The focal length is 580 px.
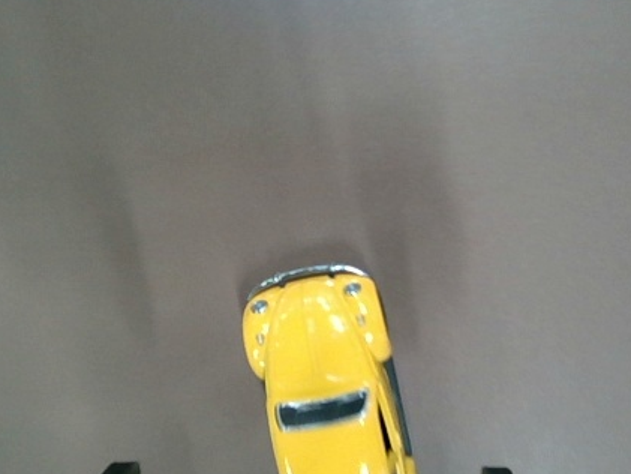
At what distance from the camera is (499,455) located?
0.199 metres

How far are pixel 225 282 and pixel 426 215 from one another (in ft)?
0.236

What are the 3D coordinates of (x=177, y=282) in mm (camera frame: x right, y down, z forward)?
(-47, 16, 203)

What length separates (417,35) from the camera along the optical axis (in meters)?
0.184

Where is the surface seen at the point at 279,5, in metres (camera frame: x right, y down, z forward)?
(-0.011, -0.073, 0.188)

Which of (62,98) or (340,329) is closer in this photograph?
(340,329)

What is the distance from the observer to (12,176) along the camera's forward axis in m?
0.202

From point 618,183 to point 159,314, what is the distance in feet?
0.527

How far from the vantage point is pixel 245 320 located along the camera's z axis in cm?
18.5

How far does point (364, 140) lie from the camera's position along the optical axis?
0.190 metres

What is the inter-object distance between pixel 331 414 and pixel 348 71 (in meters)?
0.107

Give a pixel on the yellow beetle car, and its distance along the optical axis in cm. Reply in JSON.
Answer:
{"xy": [331, 425], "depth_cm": 17.0}

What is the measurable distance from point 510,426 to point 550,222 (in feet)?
0.239

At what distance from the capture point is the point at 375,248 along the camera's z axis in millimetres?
195

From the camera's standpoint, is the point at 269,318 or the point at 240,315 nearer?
the point at 269,318

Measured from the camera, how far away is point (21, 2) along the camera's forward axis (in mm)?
195

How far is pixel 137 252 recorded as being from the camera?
20.3cm

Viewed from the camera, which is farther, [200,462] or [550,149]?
[200,462]
